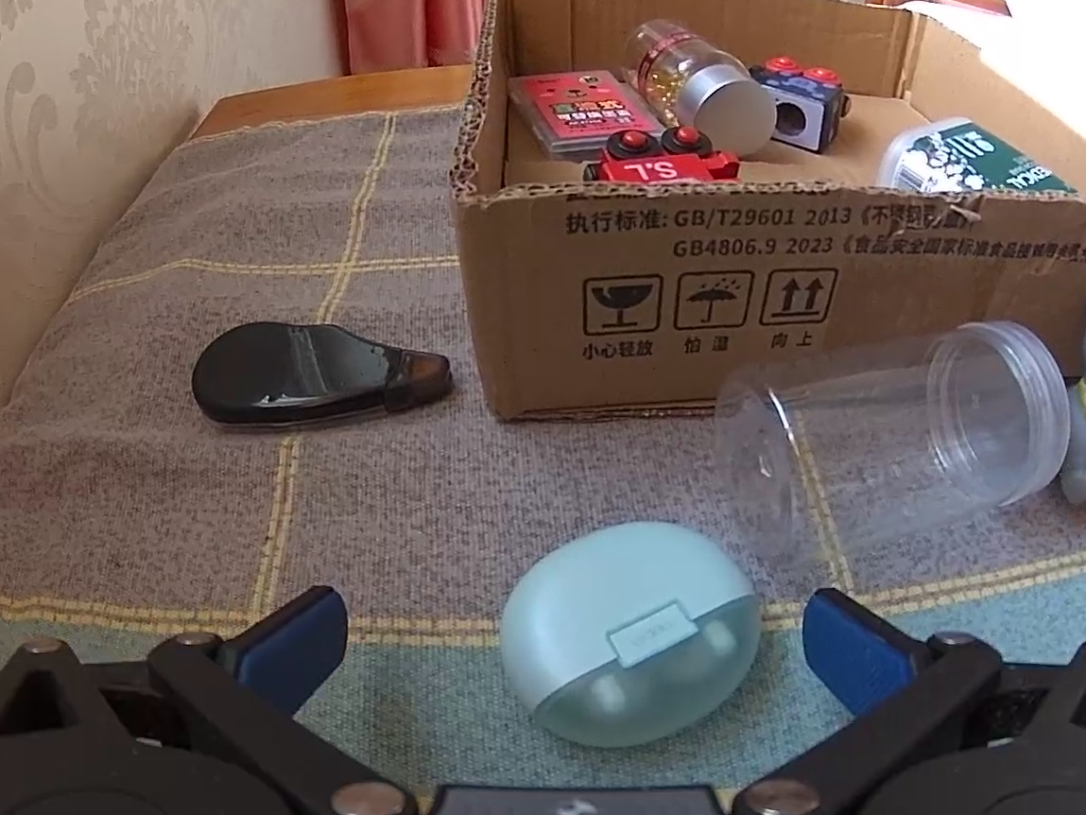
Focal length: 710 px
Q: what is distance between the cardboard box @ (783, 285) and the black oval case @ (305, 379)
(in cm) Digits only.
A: 14.6
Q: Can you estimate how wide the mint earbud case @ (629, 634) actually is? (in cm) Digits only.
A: 5.8
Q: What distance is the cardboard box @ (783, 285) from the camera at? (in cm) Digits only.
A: 18.0
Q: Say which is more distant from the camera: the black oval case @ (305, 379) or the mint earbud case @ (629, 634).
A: black oval case
